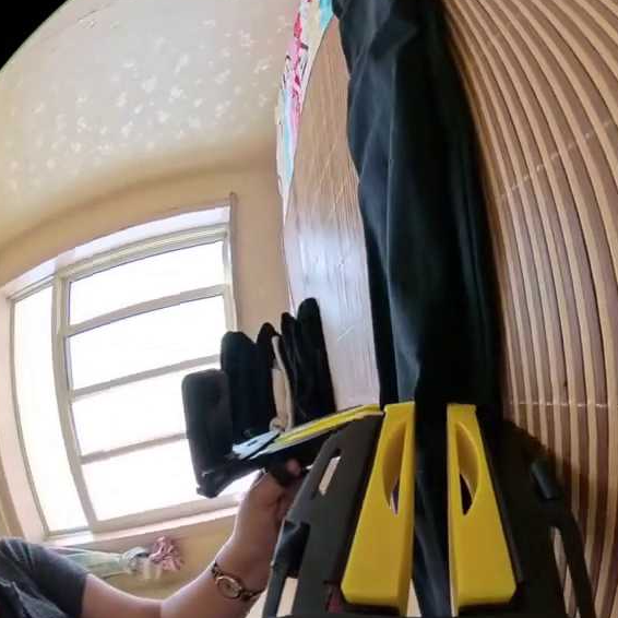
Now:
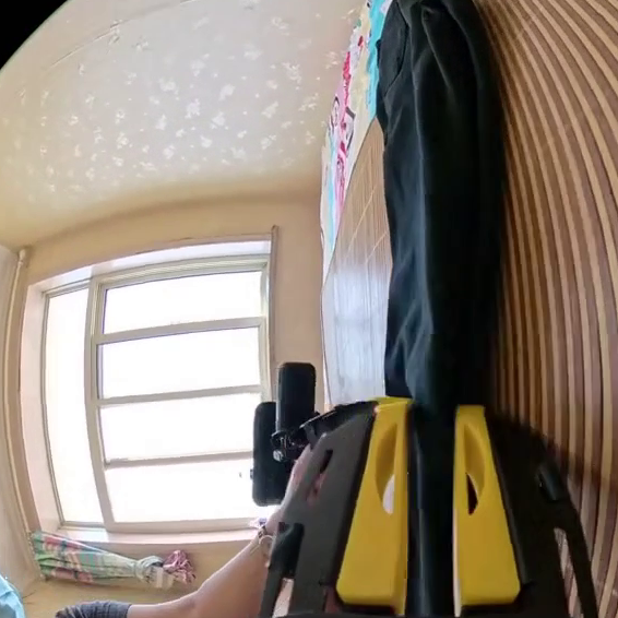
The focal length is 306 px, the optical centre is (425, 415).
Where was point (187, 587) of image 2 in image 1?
[177, 577]
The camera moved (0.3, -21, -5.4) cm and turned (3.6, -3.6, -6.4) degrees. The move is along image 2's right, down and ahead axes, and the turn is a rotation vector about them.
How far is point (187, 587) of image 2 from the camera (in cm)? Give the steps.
Same point in image 1: (177, 577)
Lens distortion: too large to triangulate
Estimated depth ≈ 145.4 cm
